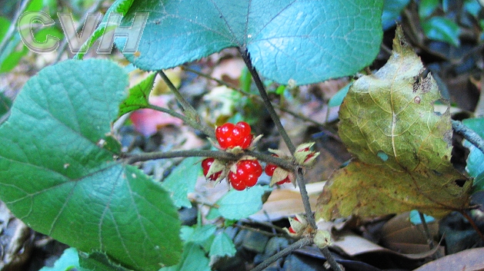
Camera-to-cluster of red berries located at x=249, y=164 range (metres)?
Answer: 0.15 metres
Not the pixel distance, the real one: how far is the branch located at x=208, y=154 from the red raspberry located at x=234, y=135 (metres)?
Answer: 0.01 metres
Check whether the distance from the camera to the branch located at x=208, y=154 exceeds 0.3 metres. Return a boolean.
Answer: False
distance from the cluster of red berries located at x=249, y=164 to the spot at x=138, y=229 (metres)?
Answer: 0.03 metres
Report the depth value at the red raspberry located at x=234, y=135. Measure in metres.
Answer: 0.15 metres
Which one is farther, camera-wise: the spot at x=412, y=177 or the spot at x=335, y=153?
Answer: The spot at x=335, y=153
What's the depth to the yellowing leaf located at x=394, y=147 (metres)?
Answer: 0.17 metres
